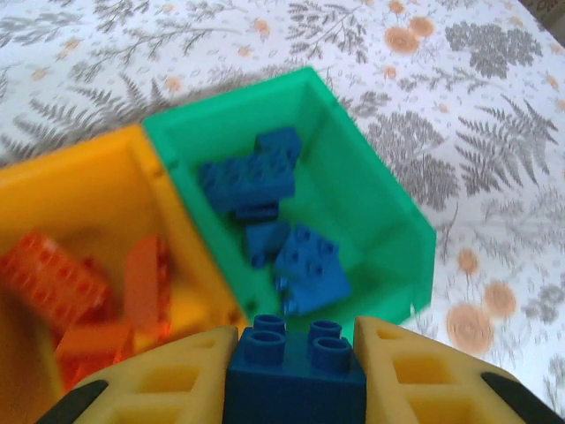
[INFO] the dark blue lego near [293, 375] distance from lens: 7.0 cm
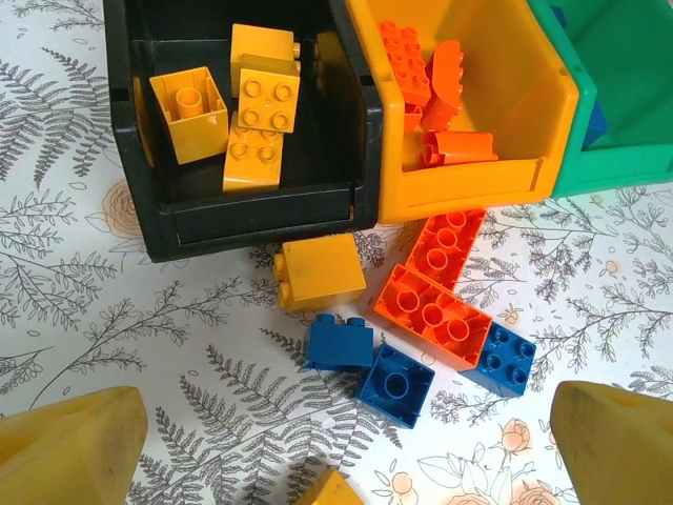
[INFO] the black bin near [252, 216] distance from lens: 20.3 cm
